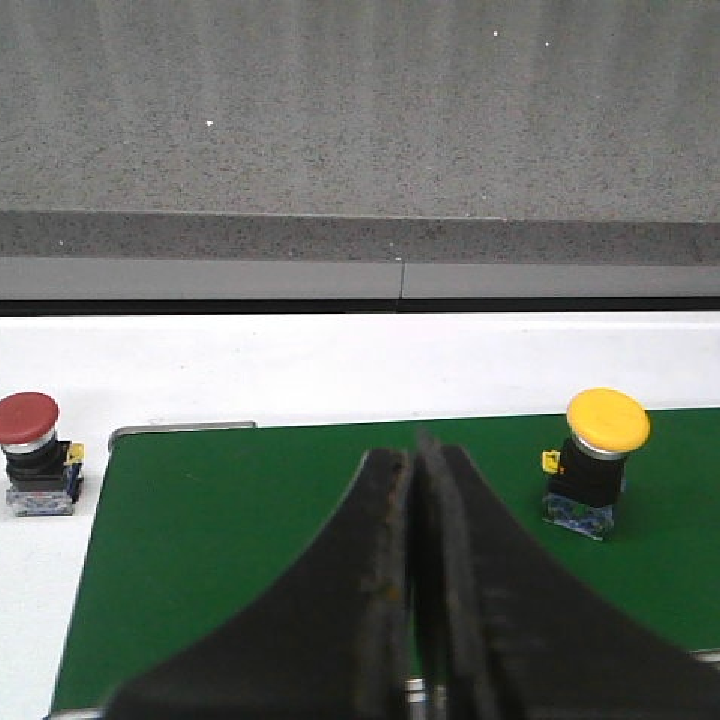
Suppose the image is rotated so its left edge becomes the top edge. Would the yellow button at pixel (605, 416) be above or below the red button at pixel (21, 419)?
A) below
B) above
A)
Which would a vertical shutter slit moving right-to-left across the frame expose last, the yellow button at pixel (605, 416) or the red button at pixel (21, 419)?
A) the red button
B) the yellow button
A)
